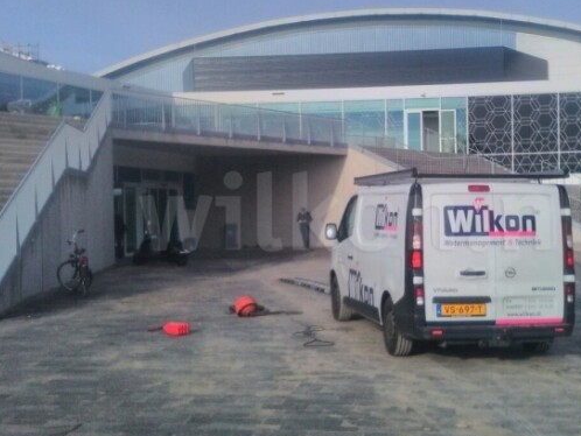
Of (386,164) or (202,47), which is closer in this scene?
(386,164)

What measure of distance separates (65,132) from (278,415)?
1184cm

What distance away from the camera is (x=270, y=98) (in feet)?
142

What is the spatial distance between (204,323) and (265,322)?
0.90m

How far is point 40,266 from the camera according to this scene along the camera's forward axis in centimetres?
1577

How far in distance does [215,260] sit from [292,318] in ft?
44.3

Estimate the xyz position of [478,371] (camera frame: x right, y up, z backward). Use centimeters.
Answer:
(206, -168, -947)

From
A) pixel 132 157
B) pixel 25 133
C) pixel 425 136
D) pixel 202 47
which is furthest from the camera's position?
pixel 202 47

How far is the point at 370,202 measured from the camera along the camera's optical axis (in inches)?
452

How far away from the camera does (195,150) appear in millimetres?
28950

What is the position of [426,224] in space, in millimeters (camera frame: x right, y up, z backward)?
(1487, -70, -9528)

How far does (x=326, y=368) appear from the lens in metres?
9.60

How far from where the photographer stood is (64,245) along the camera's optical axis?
56.7ft

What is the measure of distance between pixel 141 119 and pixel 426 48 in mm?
31780

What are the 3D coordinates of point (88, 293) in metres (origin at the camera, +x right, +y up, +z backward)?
(-3.80, -1.42, -16.96)

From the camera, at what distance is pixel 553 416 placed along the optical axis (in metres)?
7.33

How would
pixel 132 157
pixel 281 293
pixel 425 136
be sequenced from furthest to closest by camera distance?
pixel 425 136, pixel 132 157, pixel 281 293

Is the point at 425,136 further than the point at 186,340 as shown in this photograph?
Yes

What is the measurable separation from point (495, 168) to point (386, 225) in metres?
26.6

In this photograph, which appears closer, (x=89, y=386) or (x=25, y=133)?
(x=89, y=386)

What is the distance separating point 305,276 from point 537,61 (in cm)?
3589

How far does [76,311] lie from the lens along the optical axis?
14537mm

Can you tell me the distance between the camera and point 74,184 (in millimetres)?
18391
